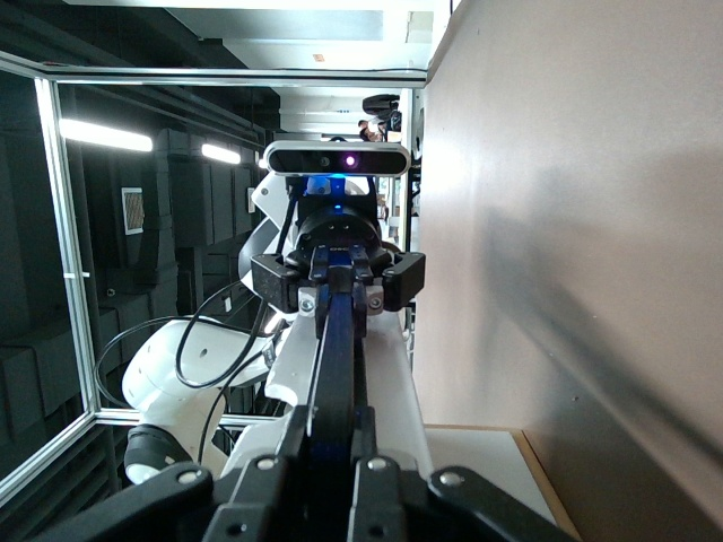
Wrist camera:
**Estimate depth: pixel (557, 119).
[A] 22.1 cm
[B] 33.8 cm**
[B] 33.8 cm

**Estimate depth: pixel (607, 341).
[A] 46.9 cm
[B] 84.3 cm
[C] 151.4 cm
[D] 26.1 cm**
[D] 26.1 cm

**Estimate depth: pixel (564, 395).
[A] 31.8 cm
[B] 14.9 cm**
[A] 31.8 cm

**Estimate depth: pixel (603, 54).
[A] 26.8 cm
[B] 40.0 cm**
[A] 26.8 cm

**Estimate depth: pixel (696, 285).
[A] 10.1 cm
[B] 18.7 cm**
[B] 18.7 cm

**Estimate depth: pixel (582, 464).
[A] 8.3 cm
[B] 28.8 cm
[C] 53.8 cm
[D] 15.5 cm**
[B] 28.8 cm

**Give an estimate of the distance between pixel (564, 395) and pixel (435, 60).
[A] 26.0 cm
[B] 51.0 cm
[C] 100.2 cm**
[C] 100.2 cm

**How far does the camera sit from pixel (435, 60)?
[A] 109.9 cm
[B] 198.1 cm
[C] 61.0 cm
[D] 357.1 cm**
[A] 109.9 cm

